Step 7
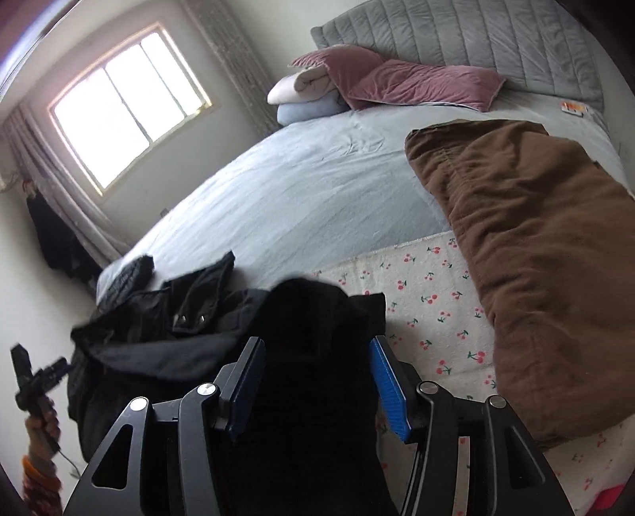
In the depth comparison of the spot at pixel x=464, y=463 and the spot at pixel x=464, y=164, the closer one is the spot at pixel x=464, y=463.
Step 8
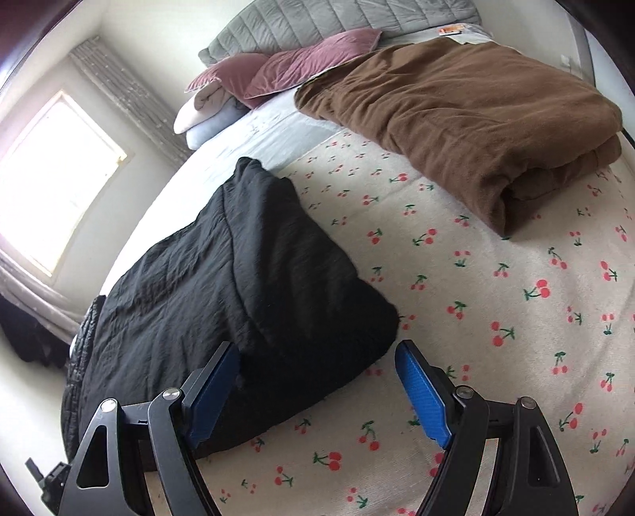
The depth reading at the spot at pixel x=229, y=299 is 5 in.
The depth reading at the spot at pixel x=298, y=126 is 15 in.
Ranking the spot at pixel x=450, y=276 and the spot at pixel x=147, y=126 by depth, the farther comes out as the spot at pixel x=147, y=126.
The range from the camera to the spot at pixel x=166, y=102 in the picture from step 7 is 61 in.
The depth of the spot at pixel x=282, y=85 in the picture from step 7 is 42 in.
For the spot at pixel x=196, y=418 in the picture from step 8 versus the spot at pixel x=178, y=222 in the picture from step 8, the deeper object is the spot at pixel x=178, y=222 in the picture from step 8.
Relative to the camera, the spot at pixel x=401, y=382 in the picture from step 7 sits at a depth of 3 in.
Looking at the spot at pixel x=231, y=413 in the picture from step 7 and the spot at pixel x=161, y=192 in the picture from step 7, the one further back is the spot at pixel x=161, y=192 in the picture from step 7.
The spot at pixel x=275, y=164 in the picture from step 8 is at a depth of 13 in.
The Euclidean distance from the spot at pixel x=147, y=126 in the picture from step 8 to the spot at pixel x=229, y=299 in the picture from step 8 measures 101 in.
